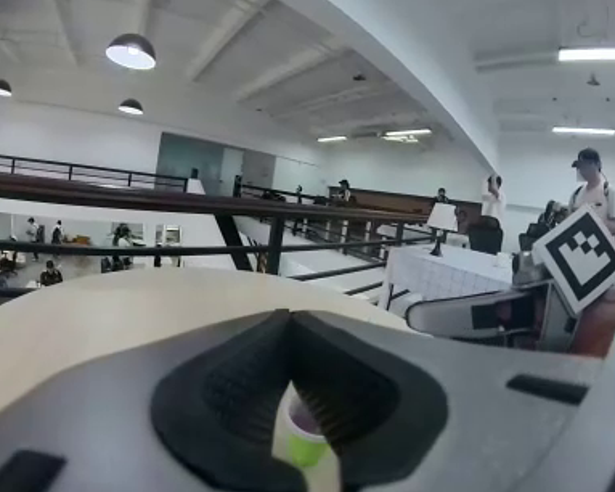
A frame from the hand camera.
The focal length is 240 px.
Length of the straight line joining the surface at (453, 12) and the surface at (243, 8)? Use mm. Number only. 3049
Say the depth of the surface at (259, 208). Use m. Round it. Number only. 1.07
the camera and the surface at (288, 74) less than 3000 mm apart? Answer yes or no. No
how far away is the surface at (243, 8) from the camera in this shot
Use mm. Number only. 2480
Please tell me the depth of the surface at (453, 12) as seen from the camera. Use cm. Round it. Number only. 198
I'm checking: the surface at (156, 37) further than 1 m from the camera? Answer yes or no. Yes
